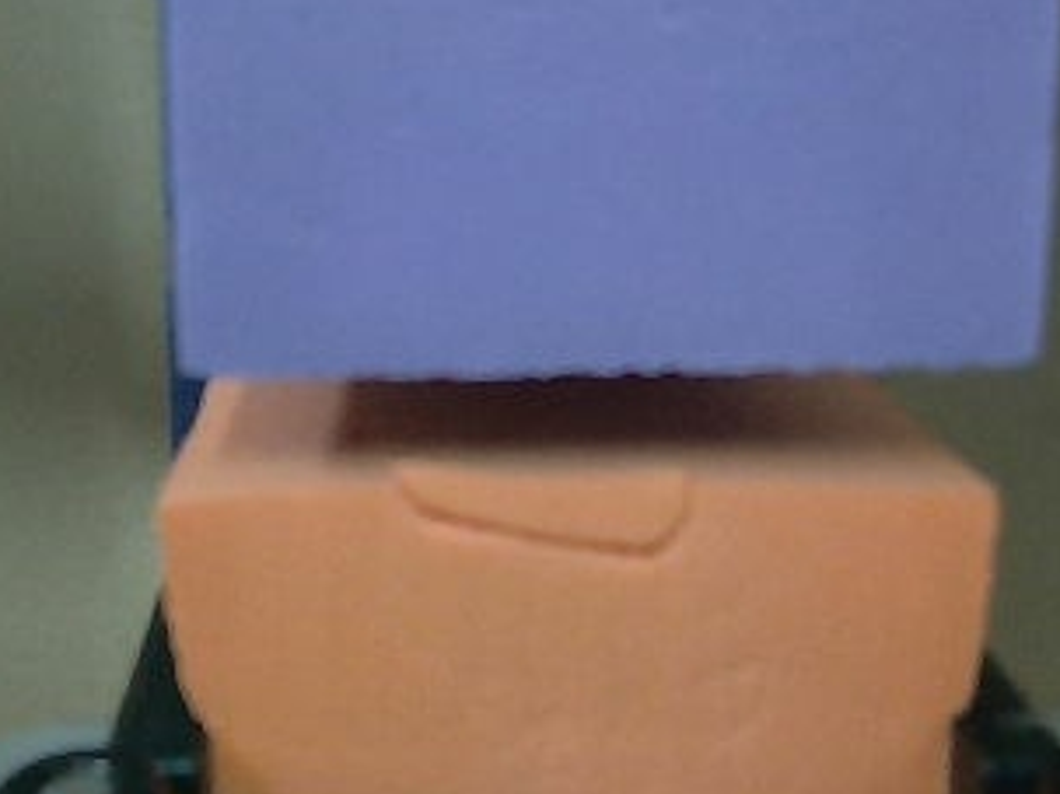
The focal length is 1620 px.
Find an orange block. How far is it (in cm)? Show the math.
Position in the image: (578, 676)
Edge pixels: (208, 727), (949, 727)
Size in the image = 949 - 208 = 741 px
Physical size ≈ 5.4 cm
Distance = focal length * physical size / size in the image = 1620 * 5.4 / 741 = 11.8 cm
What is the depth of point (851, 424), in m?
0.124
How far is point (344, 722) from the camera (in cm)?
11.9
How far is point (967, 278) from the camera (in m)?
0.101
